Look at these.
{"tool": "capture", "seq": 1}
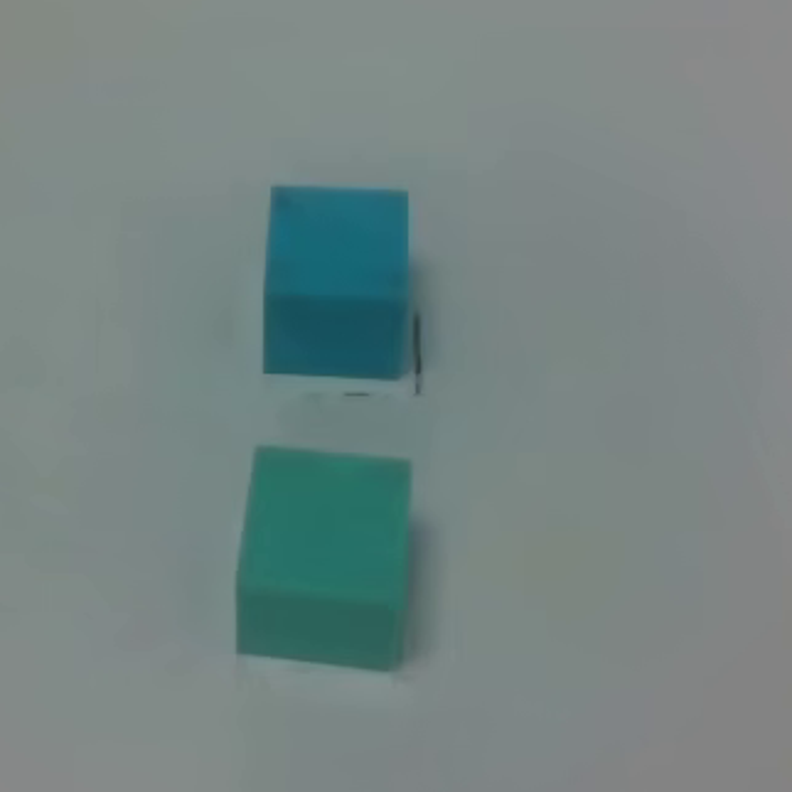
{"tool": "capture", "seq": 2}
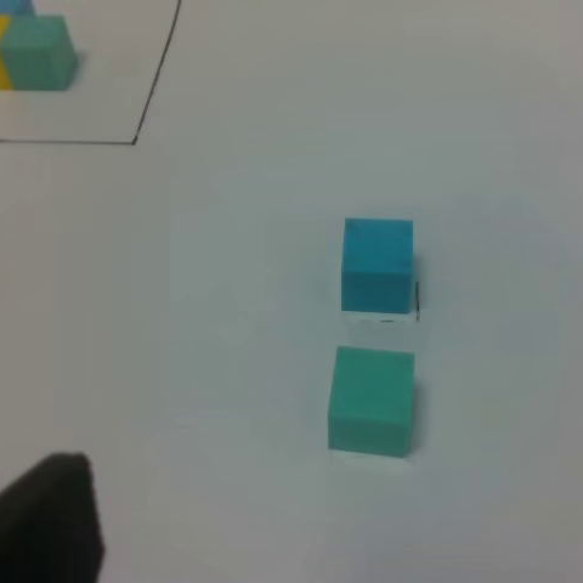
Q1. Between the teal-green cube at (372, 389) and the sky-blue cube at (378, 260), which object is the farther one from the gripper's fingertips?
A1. The sky-blue cube

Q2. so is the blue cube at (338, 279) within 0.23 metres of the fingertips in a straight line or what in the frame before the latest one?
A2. No

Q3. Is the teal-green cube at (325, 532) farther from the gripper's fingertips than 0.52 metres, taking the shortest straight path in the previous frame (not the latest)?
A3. No

